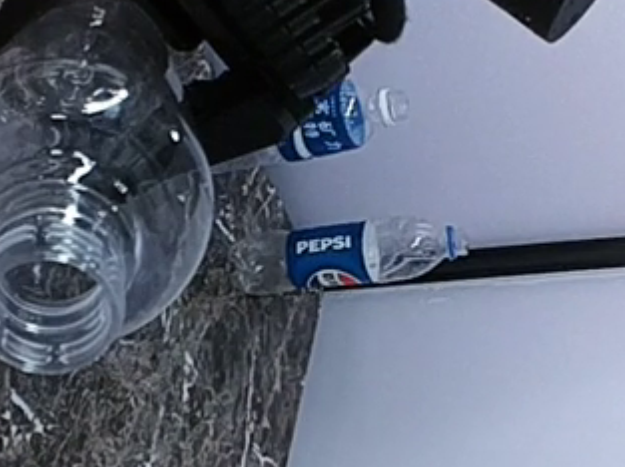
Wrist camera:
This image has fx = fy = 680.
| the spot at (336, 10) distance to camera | 131 mm. |
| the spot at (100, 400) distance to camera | 465 mm. |
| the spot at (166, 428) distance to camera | 540 mm. |
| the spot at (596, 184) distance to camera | 788 mm. |
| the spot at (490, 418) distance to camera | 746 mm. |
